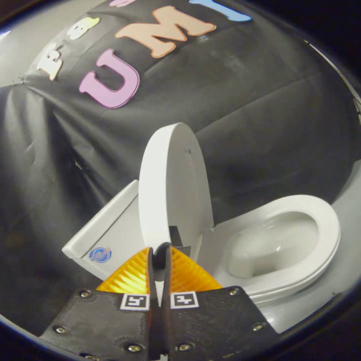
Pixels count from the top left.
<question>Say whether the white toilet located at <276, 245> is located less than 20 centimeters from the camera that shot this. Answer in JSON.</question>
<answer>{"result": false}</answer>
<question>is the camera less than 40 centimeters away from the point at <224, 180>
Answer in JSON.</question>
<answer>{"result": false}</answer>
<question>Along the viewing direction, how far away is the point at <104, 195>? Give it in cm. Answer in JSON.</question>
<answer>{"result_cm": 71.1}</answer>
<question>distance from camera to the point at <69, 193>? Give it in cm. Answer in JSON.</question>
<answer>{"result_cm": 58.9}</answer>
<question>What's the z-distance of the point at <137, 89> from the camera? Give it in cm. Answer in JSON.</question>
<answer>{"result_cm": 60.8}</answer>
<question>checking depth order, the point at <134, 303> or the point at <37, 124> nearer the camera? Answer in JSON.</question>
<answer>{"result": "point at <134, 303>"}</answer>
